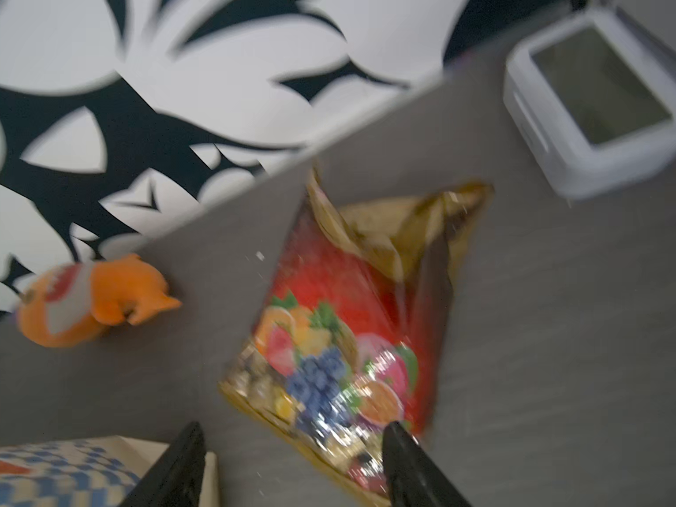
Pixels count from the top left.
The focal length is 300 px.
Q1. If you kept only the pixel columns with index below width / 2, would the orange plush toy still be visible?
A1. yes

Q2. If the gripper's shell got scuffed by the orange plush toy, which side, left or right in the camera's view, would the scuff least likely be on?
A2. right

